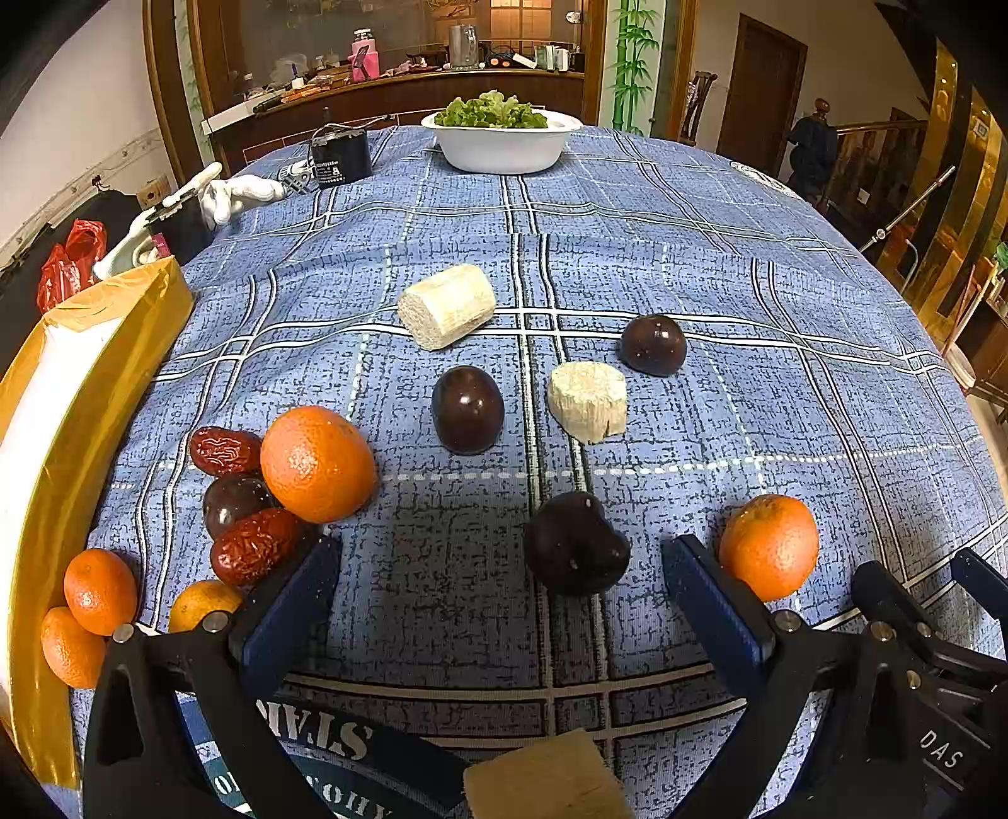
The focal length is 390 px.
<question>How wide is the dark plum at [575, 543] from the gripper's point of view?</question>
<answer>About 2.4 centimetres.</answer>
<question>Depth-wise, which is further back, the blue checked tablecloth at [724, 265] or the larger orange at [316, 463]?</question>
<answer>My answer is the blue checked tablecloth.</answer>
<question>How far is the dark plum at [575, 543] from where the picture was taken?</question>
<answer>About 9.2 centimetres.</answer>
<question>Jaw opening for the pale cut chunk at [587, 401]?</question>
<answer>Best guess: 2.7 centimetres.</answer>
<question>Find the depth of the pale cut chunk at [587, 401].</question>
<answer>12.4 centimetres.</answer>
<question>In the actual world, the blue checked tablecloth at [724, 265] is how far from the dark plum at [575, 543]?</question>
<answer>Close to 20.3 centimetres.</answer>
